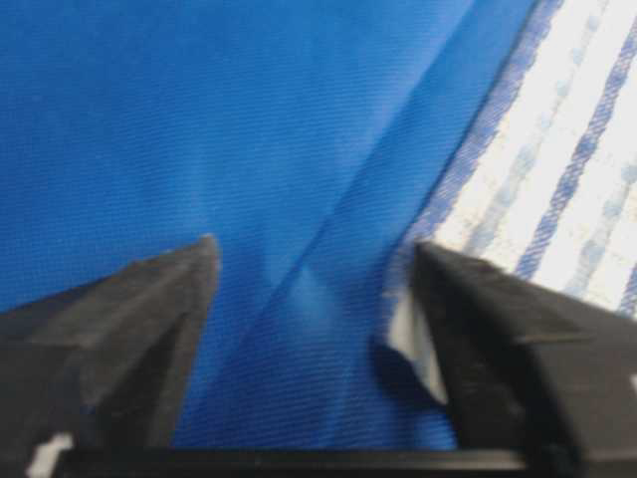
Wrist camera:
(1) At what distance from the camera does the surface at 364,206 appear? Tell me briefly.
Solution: 16.6 centimetres, roughly.
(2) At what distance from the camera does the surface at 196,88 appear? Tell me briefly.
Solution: 17.7 centimetres, roughly.
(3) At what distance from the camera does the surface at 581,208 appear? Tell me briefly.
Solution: 16.8 centimetres, roughly.
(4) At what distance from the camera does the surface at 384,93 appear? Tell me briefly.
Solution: 17.7 centimetres, roughly.
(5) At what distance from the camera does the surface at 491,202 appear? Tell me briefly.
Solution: 16.8 centimetres, roughly.
